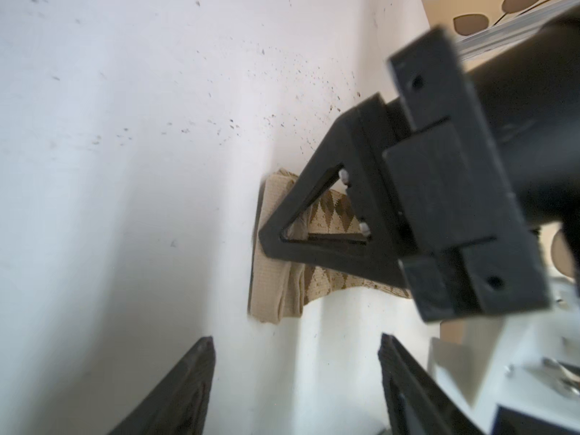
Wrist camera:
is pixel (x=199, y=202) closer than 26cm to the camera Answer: yes
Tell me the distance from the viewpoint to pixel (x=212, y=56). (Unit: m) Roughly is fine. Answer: It's about 0.13m away.
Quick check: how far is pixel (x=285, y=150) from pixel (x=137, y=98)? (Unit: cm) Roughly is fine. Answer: 9cm
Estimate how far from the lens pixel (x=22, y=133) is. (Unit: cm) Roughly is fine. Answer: Looks like 8cm.
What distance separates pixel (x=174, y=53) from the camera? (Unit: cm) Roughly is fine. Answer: 11cm or so.
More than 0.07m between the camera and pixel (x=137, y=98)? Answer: yes
